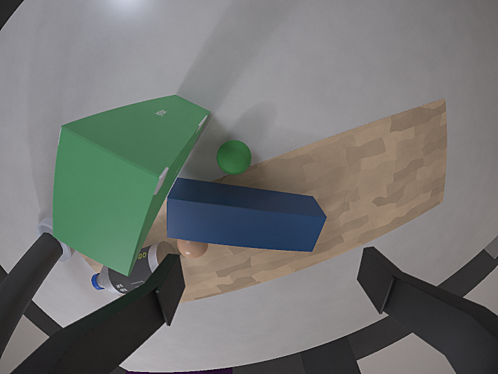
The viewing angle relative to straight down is 26°.
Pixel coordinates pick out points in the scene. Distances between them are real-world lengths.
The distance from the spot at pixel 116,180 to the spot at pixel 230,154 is 6.6 inches.
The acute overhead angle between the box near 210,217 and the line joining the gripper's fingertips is 12°.
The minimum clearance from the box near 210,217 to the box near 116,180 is 1.2 inches.
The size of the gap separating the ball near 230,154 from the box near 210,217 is 0.9 inches.
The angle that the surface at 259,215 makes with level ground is 0°.
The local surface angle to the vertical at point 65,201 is 90°.
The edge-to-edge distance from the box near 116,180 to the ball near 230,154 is 1.1 inches.
